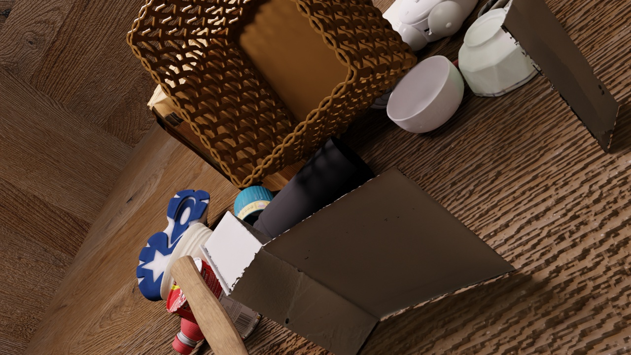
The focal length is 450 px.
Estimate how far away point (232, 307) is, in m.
0.636
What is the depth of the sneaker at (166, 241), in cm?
96.2
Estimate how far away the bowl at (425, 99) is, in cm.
60.0
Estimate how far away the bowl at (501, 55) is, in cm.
54.4
